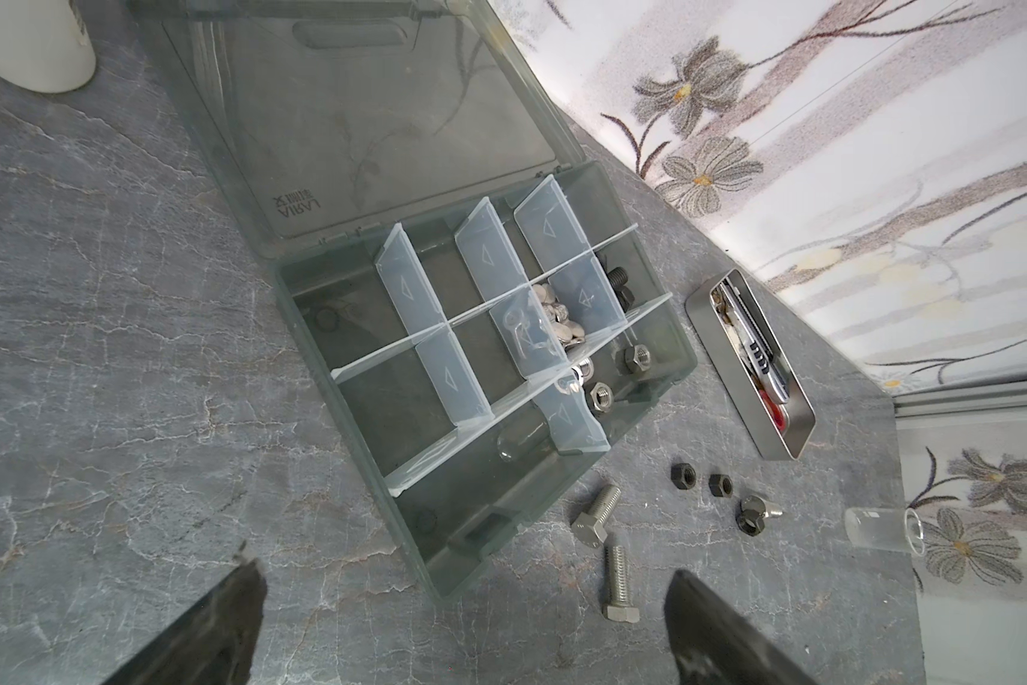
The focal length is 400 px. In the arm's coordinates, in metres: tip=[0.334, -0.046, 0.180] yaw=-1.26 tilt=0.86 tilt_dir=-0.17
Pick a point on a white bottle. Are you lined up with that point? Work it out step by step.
White bottle: pixel (27, 38)
Spot straight below the gripper: (322, 521)
Offset right in the image ≈ -0.164 m
Offset up in the image ≈ 0.219 m
Image right, in the arm's axes = (cos(yaw), sin(yaw)) = (cos(-1.26), sin(-1.26)) = (0.306, -0.952)
Image up, in the arm's axes = (-sin(yaw), cos(yaw)) = (0.952, 0.306)
Move = offset right × image right + offset up × image up = -0.164 × (0.306, -0.952) + 0.219 × (0.952, 0.306) = (0.158, 0.223) m
New position = tip + move = (0.334, -0.046) + (0.158, 0.223) = (0.492, 0.177) m
Distance to move = √(0.158² + 0.223²) = 0.273 m
Lined up (within 0.02 m)? 0.273 ≥ 0.02, so no
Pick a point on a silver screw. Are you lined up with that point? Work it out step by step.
Silver screw: pixel (588, 527)
Spot straight below the gripper: (322, 521)
Offset right in the image ≈ 0.190 m
Offset up in the image ≈ -0.011 m
Image right, in the arm's axes = (cos(yaw), sin(yaw)) = (cos(-1.26), sin(-1.26)) = (0.306, -0.952)
Image up, in the arm's axes = (-sin(yaw), cos(yaw)) = (0.952, 0.306)
Move = offset right × image right + offset up × image up = 0.190 × (0.306, -0.952) + (-0.011) × (0.952, 0.306) = (0.048, -0.184) m
New position = tip + move = (0.334, -0.046) + (0.048, -0.184) = (0.382, -0.230) m
Distance to move = √(0.048² + (-0.184)²) = 0.190 m
Lined up (within 0.02 m)? 0.190 ≥ 0.02, so no
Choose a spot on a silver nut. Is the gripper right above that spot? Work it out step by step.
Silver nut: pixel (636, 356)
Spot straight below the gripper: (322, 521)
Offset right in the image ≈ 0.279 m
Offset up in the image ≈ 0.128 m
Image right, in the arm's axes = (cos(yaw), sin(yaw)) = (cos(-1.26), sin(-1.26)) = (0.306, -0.952)
Image up, in the arm's axes = (-sin(yaw), cos(yaw)) = (0.952, 0.306)
Move = offset right × image right + offset up × image up = 0.279 × (0.306, -0.952) + 0.128 × (0.952, 0.306) = (0.207, -0.226) m
New position = tip + move = (0.334, -0.046) + (0.207, -0.226) = (0.541, -0.272) m
Distance to move = √(0.207² + (-0.226)²) = 0.306 m
Lined up (within 0.02 m)? 0.306 ≥ 0.02, so no
